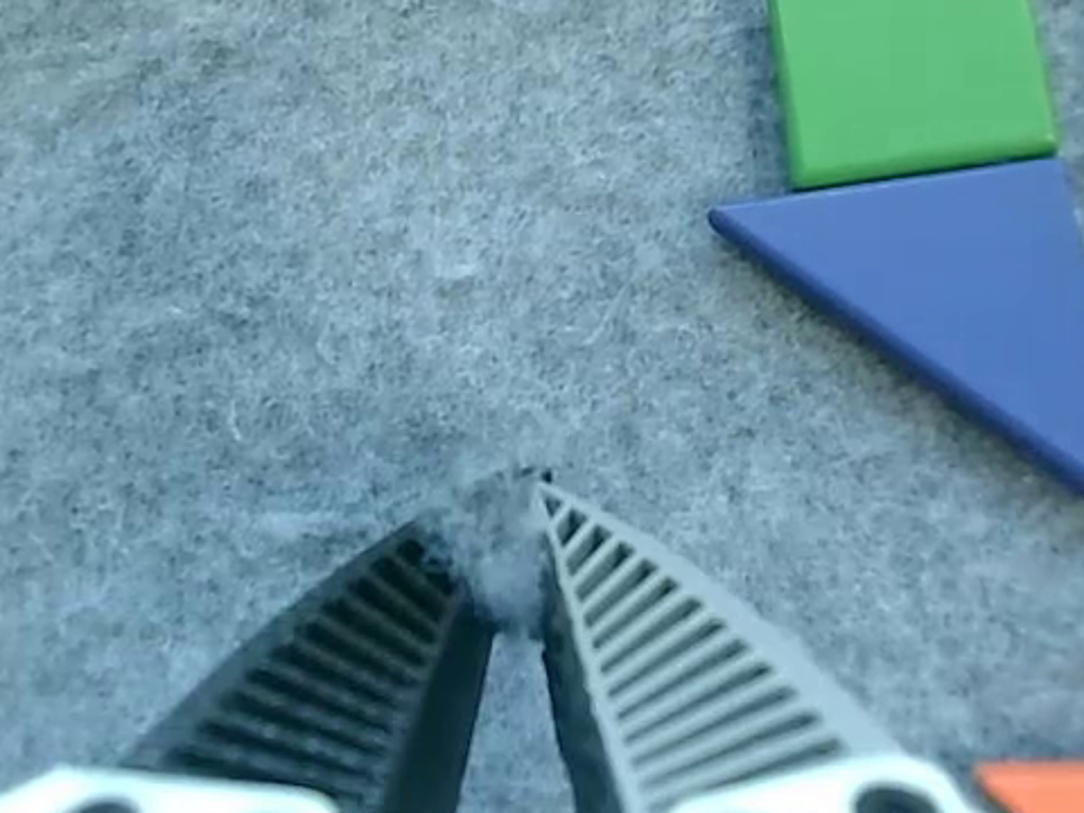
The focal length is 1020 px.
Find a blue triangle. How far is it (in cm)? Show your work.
Location: (958, 272)
Endpoints: (910, 365), (1055, 161)
Apparent span = √((1055 - 910)² + (365 - 161)²) = 250 px
Actual span ≈ 3.2 cm
Distance = focal length · actual span / apparent span = 1020 · 3.2 / 250 = 13.1 cm
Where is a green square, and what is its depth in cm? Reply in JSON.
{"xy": [908, 48], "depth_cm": 14.0}
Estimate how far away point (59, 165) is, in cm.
18.5
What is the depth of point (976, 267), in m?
0.13
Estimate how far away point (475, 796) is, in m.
0.14
